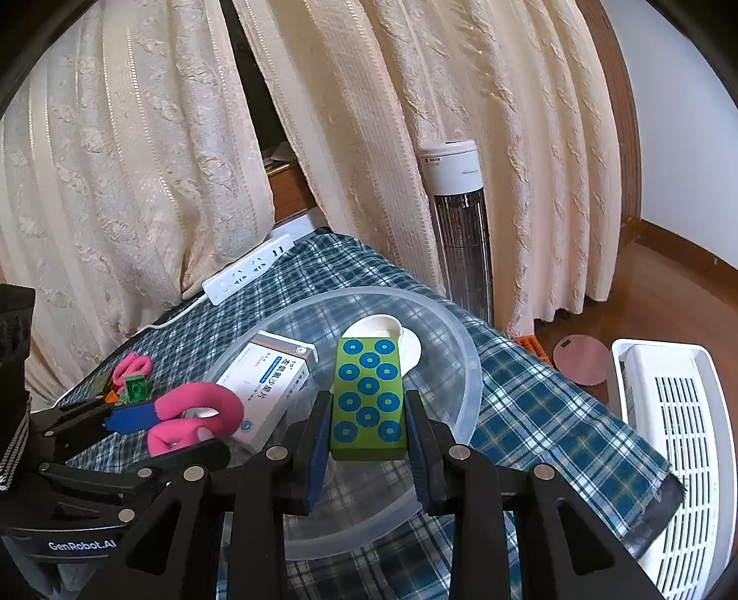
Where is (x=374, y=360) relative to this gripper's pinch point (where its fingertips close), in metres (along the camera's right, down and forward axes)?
(0.000, -0.020, 0.002)

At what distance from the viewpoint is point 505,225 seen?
69.8cm

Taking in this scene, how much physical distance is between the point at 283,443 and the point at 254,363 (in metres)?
0.15

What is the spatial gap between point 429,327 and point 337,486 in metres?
0.14

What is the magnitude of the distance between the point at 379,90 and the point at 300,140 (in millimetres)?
186

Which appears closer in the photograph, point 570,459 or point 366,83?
point 570,459

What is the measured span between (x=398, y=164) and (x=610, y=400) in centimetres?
48.7

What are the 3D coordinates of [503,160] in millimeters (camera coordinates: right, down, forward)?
(336, -416, 579)

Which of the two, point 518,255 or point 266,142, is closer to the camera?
point 266,142

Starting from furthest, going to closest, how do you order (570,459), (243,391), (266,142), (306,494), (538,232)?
1. (538,232)
2. (266,142)
3. (243,391)
4. (570,459)
5. (306,494)

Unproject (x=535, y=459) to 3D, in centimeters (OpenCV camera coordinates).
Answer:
(8.9, 7.3, 12.2)

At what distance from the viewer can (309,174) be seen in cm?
48.7

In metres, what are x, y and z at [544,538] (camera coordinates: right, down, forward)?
(0.040, 0.049, 0.042)

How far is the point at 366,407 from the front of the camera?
114 millimetres

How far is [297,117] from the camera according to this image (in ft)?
1.40

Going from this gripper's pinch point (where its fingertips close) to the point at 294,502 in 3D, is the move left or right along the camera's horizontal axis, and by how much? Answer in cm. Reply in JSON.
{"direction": "left", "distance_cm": 2.2}

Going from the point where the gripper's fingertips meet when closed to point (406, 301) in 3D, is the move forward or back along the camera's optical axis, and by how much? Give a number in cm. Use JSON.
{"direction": "forward", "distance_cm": 9.9}

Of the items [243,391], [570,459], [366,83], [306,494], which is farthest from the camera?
[366,83]

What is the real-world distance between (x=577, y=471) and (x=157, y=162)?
68.8 centimetres

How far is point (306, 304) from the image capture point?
269 millimetres

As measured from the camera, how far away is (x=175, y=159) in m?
0.38

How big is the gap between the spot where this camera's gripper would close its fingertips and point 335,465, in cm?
6.7

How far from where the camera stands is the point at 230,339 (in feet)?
1.10

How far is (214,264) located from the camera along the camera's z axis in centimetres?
42.6

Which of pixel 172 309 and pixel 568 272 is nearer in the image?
pixel 172 309

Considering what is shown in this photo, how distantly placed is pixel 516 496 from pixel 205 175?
0.48 m

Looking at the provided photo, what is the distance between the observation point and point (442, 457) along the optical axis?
0.08 meters
